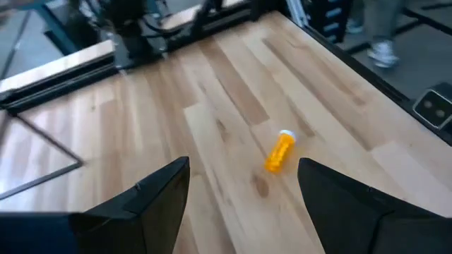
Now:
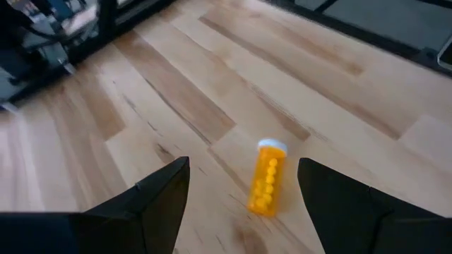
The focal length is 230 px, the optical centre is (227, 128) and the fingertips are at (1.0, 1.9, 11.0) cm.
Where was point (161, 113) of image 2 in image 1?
[222, 99]
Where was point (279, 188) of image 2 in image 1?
[285, 160]
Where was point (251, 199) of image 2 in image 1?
[267, 162]
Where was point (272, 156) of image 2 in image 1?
[286, 141]
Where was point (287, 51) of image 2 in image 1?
[318, 79]
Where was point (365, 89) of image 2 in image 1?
[361, 117]
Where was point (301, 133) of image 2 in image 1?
[309, 133]
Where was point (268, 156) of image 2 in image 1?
[283, 141]
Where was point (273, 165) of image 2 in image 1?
[285, 146]
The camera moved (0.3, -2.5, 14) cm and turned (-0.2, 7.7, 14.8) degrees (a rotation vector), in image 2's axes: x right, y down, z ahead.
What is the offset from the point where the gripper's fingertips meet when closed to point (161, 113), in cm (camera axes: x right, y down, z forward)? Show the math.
Same point in image 1: (222, 99)
Lens distortion: small
Corrected for the turn = (222, 99) rotated by (0.2, -7.7, -14.8) degrees = (184, 104)
Parallax in x = 184 - 161 = 23 px
Pixels from centre = 184 - 227 = -43 px
Depth = (focal length * move right - pixels from centre * move ahead) / parallax = (230 * 0.3 - (-43) * 14) / 23 = (69 - (-602)) / 23 = 671 / 23 = 29.2 cm
Right of the camera = (x - centre x) * depth / focal length = (161 - 227) * 29.2 / 230 = -8.4 cm
Down from the camera = (y - centre y) * depth / focal length = (113 - 128) * 29.2 / 230 = -1.9 cm
Offset = (right, down, depth) - fingertips = (-8.4, -1.9, 29.2) - (1.0, 1.9, 11.0) = (-9.4, -3.8, 18.2) cm
Between the fingers? no
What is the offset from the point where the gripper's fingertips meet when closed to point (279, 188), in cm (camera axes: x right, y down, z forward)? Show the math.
Same point in image 1: (285, 160)
Lens distortion: small
Corrected for the turn = (285, 160) rotated by (0.2, -7.7, -14.8) degrees = (259, 147)
Parallax in y = 147 - 188 = -41 px
Pixels from centre = 147 - 128 = 19 px
Depth = (focal length * move down - pixels from centre * move ahead) / parallax = (230 * (-2.5) - 19 * 14) / (-41) = (-575 - 266) / (-41) = -841 / (-41) = 20.5 cm
Right of the camera = (x - centre x) * depth / focal length = (279 - 227) * 20.5 / 230 = 4.6 cm
Down from the camera = (y - centre y) * depth / focal length = (188 - 128) * 20.5 / 230 = 5.3 cm
Offset = (right, down, depth) - fingertips = (4.6, 5.3, 20.5) - (1.0, 1.9, 11.0) = (3.6, 3.4, 9.5) cm
Between the fingers? no
